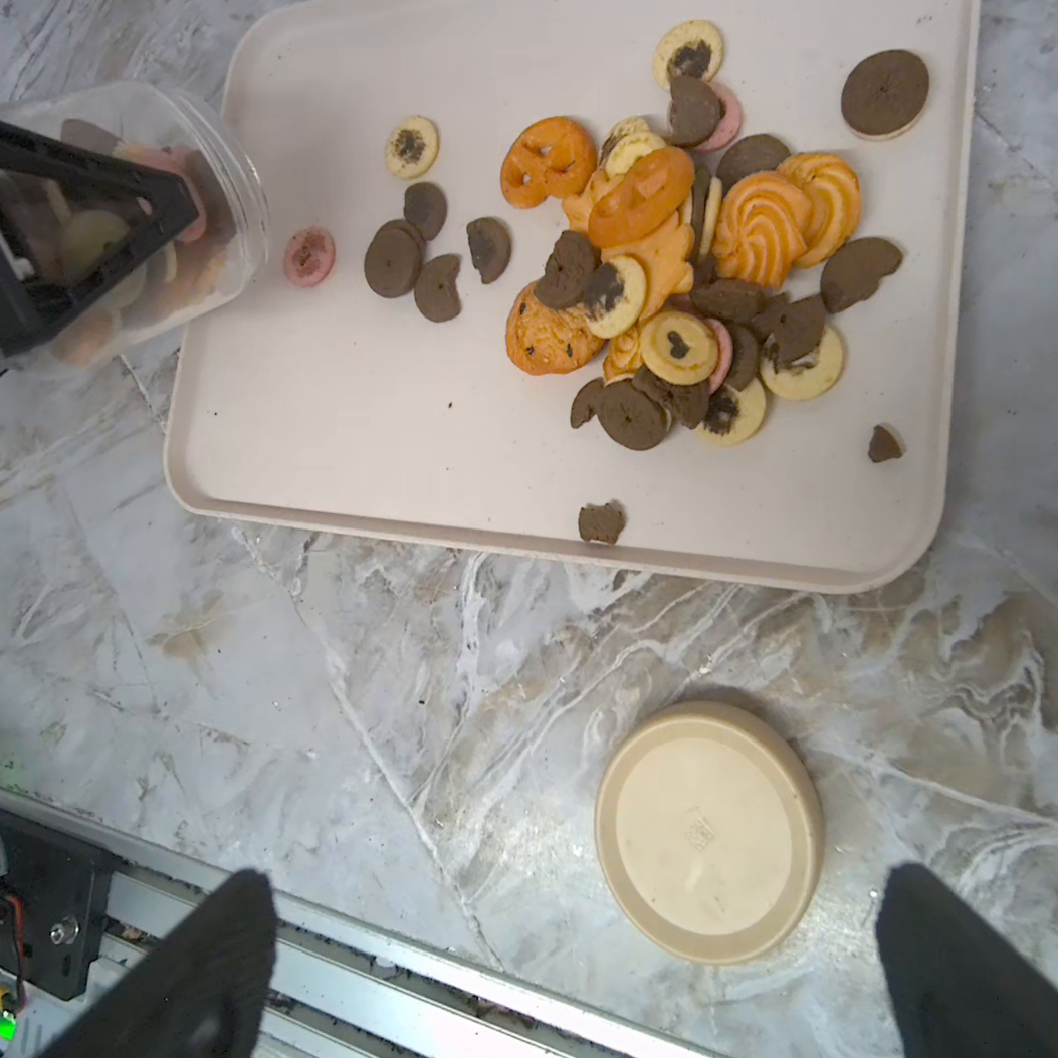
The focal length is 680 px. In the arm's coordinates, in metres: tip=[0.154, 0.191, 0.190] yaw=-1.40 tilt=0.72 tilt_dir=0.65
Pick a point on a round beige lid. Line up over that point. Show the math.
Round beige lid: pixel (710, 809)
Where the gripper would land: (750, 743)
Offset right in the picture ≈ -0.015 m
Offset up in the picture ≈ -0.023 m
Picture right, in the arm's axes = (cos(yaw), sin(yaw)) = (cos(-1.40), sin(-1.40)) = (0.170, -0.985)
Picture up, in the arm's axes = (-sin(yaw), cos(yaw)) = (0.985, 0.170)
Move = offset right × picture right + offset up × picture up = -0.015 × (0.170, -0.985) + (-0.023) × (0.985, 0.170) = (-0.025, 0.011) m
Goal = tip + move = (0.154, 0.191) + (-0.025, 0.011) = (0.129, 0.202) m
Length of the move = √((-0.025)² + 0.011²) = 0.027 m
Lined up before the move (within 0.02 m)? 0.027 ≥ 0.02, so no
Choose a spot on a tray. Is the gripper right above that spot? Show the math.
Tray: pixel (356, 419)
Where the gripper would land: (750, 743)
Offset right in the picture ≈ -0.191 m
Offset up in the picture ≈ 0.133 m
Picture right, in the arm's axes = (cos(yaw), sin(yaw)) = (cos(-1.40), sin(-1.40)) = (0.170, -0.985)
Picture up, in the arm's axes = (-sin(yaw), cos(yaw)) = (0.985, 0.170)
Move = offset right × picture right + offset up × picture up = -0.191 × (0.170, -0.985) + 0.133 × (0.985, 0.170) = (0.099, 0.211) m
Goal = tip + move = (0.154, 0.191) + (0.099, 0.211) = (0.253, 0.402) m
Length of the move = √(0.099² + 0.211²) = 0.233 m
Lined up (within 0.02 m)? 0.233 ≥ 0.02, so no
